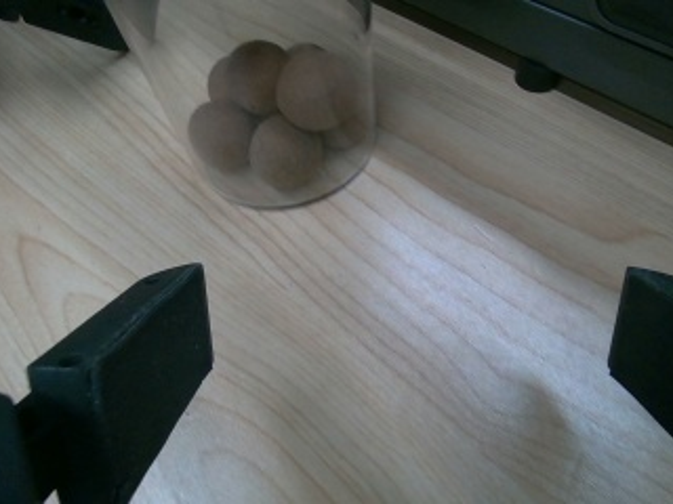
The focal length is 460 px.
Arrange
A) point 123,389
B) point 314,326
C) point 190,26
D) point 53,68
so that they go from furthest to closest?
point 53,68, point 314,326, point 190,26, point 123,389

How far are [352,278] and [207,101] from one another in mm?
62

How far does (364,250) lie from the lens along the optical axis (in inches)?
5.43

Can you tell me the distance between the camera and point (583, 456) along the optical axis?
4.05 inches

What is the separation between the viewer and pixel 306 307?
13.1 centimetres

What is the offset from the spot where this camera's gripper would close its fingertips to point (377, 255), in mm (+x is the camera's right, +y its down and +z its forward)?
(-5, -6, 25)

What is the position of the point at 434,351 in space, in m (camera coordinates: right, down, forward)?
(0.026, 0.027, 0.120)

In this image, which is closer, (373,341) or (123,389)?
(123,389)

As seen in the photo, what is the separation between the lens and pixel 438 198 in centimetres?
14.5

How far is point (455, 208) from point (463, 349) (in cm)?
4.6

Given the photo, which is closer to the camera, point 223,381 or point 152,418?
point 152,418

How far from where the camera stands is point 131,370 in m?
0.066

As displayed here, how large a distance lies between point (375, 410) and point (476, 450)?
26mm

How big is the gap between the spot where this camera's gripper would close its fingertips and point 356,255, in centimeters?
2.9

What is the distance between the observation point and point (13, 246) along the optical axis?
154mm

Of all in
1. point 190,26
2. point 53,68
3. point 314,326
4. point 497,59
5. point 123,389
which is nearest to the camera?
point 123,389

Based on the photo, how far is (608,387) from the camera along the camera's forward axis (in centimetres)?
11.0

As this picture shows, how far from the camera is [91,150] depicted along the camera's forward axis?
17.2 centimetres

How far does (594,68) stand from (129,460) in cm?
16.3

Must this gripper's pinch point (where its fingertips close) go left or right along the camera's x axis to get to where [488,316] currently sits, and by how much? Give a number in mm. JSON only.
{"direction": "right", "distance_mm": 25}

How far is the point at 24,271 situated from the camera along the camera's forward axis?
0.148 metres

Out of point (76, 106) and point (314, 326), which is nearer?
point (314, 326)

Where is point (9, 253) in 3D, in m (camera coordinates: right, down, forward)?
(-0.104, 0.000, 0.153)

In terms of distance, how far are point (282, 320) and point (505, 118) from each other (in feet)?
0.343

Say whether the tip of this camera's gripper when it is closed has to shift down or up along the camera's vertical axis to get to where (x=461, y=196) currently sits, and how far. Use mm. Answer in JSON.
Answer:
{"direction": "up", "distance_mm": 24}

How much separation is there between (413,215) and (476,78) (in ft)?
0.222

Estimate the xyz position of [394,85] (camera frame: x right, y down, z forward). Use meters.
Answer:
(0.022, -0.064, 0.173)
